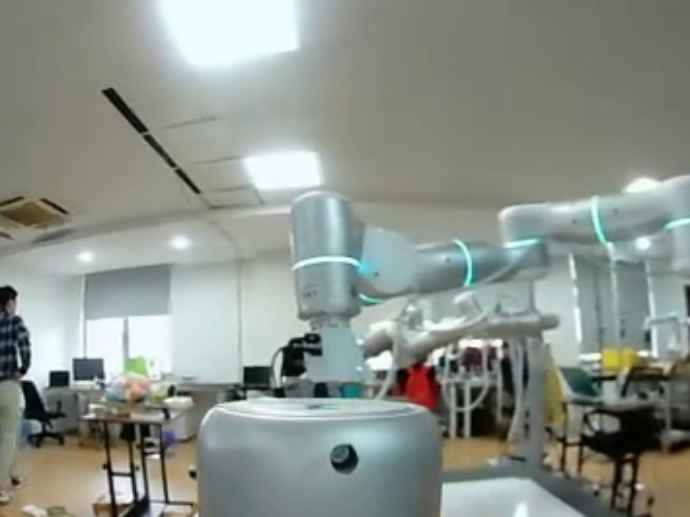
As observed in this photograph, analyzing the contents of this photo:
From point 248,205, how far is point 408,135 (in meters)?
1.896

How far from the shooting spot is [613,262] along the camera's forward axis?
14.095 feet

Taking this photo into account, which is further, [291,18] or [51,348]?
[51,348]

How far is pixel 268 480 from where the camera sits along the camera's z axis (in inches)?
2.41

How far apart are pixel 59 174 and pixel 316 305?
3.353 meters

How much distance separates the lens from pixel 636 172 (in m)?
3.282

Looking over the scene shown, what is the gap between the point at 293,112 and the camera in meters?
2.697

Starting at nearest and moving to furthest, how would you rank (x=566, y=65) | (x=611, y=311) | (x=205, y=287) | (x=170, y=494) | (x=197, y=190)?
1. (x=566, y=65)
2. (x=170, y=494)
3. (x=197, y=190)
4. (x=611, y=311)
5. (x=205, y=287)

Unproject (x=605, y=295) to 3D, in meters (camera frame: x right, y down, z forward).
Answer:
(3.083, 0.281, 4.201)

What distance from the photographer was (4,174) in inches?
99.04

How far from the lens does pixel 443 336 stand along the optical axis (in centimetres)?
168.7

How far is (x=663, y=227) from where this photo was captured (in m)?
0.605

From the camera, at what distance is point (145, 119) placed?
2.472 metres

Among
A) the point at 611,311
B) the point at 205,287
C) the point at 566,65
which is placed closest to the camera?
the point at 566,65

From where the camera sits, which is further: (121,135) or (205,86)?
(121,135)

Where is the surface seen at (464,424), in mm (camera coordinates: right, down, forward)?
(1322, 1742, 4068)

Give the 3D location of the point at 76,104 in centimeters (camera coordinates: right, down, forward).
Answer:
(-162.7, -107.0, 207.8)

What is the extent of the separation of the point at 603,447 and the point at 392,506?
278.6 centimetres

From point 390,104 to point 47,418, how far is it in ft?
16.423

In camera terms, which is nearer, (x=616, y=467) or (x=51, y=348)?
(x=616, y=467)

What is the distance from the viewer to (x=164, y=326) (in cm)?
479.4

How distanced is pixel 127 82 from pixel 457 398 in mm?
4202

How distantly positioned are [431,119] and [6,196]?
3.691 meters
